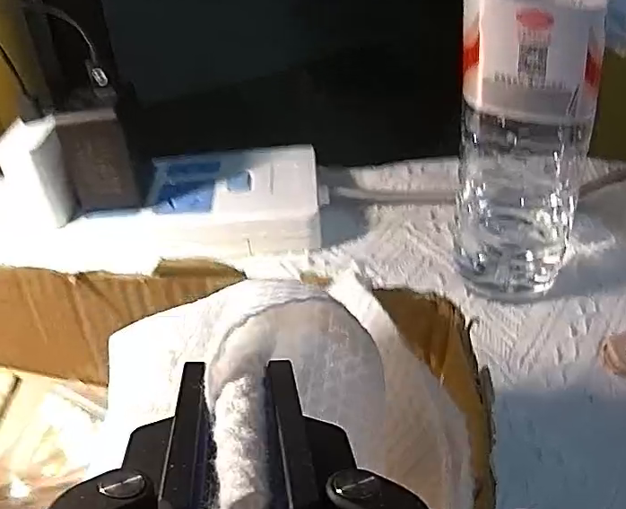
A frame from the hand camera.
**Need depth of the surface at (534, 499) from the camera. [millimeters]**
Approximately 193 mm.

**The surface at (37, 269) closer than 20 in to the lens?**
yep

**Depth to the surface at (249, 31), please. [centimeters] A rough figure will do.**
About 69 cm from the camera.

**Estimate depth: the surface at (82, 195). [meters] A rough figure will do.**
The depth is 0.30 m.

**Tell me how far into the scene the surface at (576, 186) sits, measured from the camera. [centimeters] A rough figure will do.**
The camera is 24 cm from the surface at (576, 186).

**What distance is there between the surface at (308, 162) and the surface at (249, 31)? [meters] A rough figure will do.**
It's about 0.43 m.

